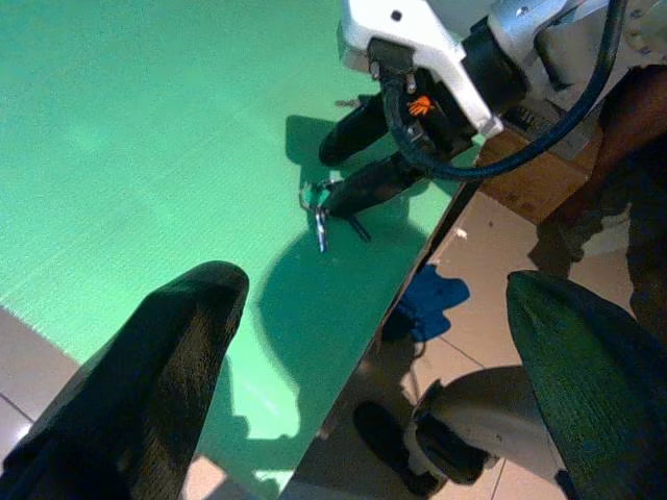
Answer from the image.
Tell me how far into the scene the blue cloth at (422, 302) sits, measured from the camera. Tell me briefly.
The distance between the lens and the blue cloth at (422, 302) is 34.4 in.
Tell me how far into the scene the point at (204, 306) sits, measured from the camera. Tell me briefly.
The distance between the lens and the point at (204, 306) is 3.0 in.
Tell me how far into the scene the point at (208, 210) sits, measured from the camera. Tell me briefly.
The distance between the lens and the point at (208, 210) is 10.2 in.
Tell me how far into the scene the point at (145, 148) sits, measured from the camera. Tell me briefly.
The distance between the lens and the point at (145, 148) is 10.6 in.
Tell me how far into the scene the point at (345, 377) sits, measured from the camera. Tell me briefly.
The distance between the lens and the point at (345, 377) is 9.2 in.
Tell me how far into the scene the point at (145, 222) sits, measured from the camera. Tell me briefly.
The distance between the lens and the point at (145, 222) is 9.6 in.
